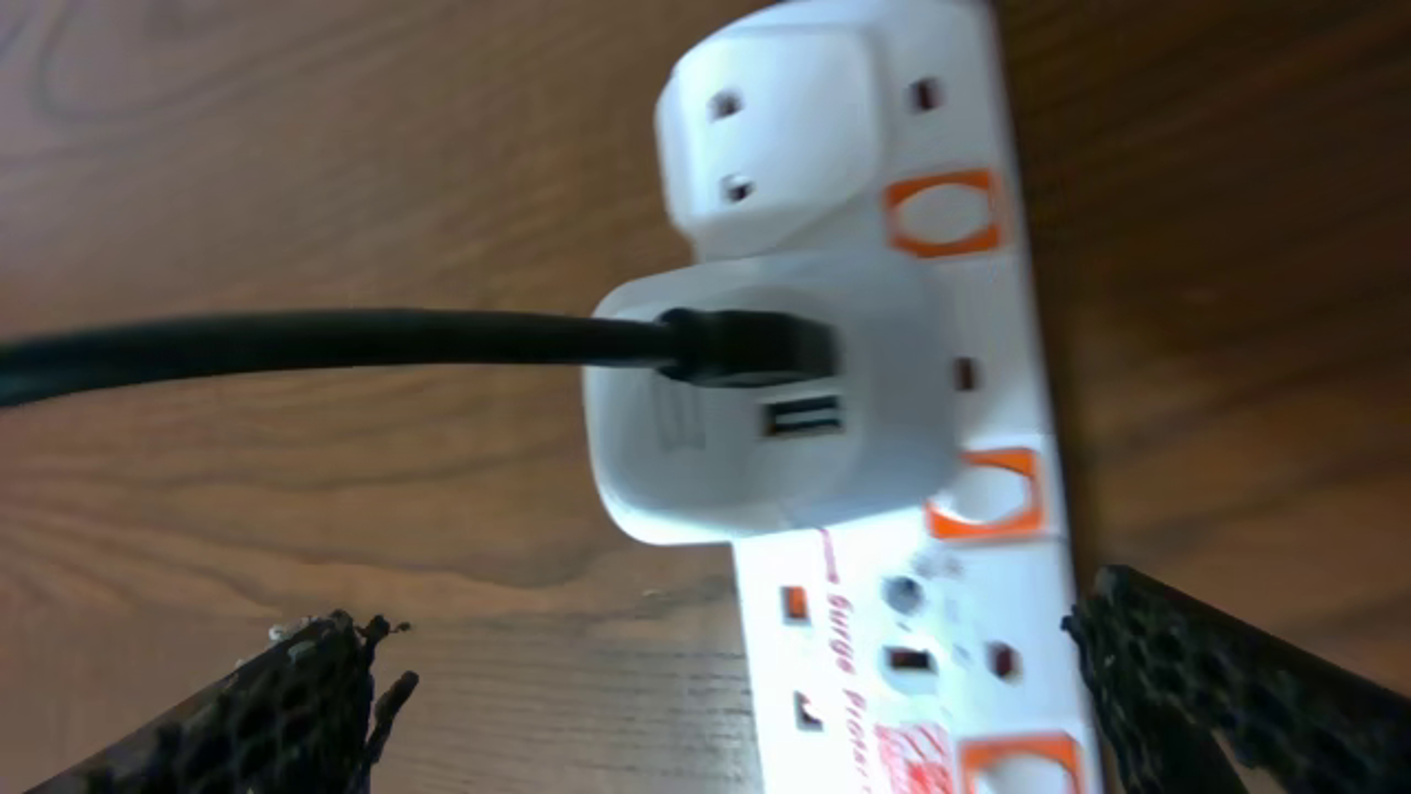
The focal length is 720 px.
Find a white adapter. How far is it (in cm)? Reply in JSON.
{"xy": [728, 464], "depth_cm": 12.1}
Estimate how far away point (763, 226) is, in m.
0.150
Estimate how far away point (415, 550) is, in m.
0.234
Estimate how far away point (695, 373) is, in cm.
8.4
